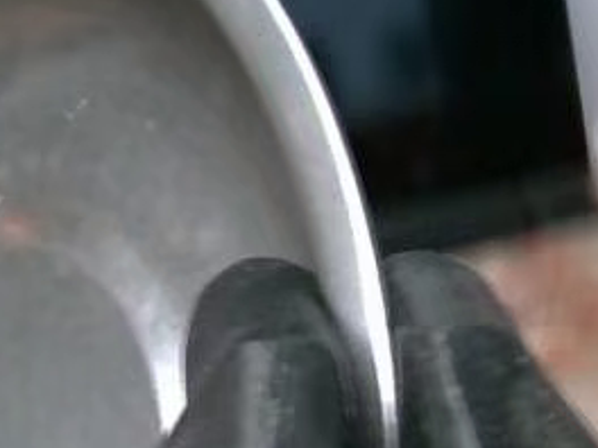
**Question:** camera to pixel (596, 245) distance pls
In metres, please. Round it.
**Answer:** 0.87 m

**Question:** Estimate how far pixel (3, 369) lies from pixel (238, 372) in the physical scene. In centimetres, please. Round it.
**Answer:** 10 cm

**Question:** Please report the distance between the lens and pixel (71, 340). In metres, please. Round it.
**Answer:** 0.14 m

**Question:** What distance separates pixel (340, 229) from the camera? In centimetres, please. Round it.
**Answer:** 8 cm

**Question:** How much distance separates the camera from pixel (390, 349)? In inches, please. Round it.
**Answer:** 3 in

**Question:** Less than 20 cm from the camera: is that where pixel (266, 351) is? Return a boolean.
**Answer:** true

